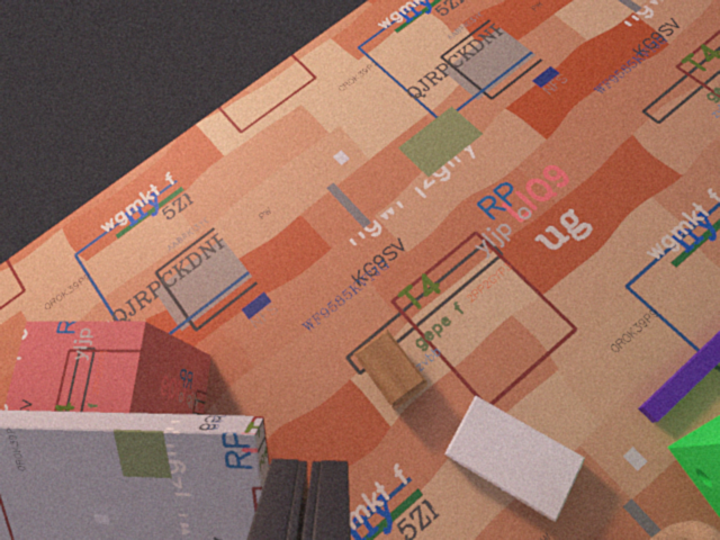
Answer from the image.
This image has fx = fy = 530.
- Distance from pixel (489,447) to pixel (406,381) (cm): 4.5
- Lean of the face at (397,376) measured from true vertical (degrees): 90
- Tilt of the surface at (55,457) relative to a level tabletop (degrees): 38
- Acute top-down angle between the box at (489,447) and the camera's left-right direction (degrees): 31
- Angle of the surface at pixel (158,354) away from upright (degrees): 0
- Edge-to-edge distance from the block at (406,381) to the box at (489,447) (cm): 2.2
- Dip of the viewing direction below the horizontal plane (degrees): 68
